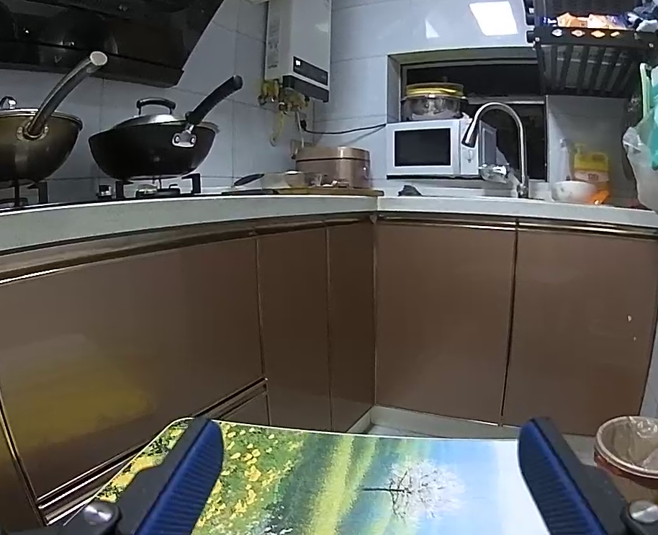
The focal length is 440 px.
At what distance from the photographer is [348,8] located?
1.942 m

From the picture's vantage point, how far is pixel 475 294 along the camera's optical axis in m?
1.296

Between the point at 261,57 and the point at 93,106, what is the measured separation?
2.784 feet

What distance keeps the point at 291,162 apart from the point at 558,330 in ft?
4.369

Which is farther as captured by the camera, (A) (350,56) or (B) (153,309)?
(A) (350,56)

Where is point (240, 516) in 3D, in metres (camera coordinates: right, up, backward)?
(-0.108, -0.281, -0.442)

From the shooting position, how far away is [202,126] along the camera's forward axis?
952 mm

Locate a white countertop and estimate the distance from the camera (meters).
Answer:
(235,212), 0.822 meters

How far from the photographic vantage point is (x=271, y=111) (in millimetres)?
1812

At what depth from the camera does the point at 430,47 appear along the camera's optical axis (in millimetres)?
1798

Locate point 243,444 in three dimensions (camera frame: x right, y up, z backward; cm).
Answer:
(-12.9, -25.6, -60.4)

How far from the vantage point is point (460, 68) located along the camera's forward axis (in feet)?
6.457

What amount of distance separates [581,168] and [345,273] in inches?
40.56

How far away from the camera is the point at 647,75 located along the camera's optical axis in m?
0.896

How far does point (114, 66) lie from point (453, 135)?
1322mm

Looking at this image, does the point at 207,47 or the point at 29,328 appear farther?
the point at 207,47

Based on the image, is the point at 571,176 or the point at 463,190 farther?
the point at 463,190

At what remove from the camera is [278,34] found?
65.43 inches
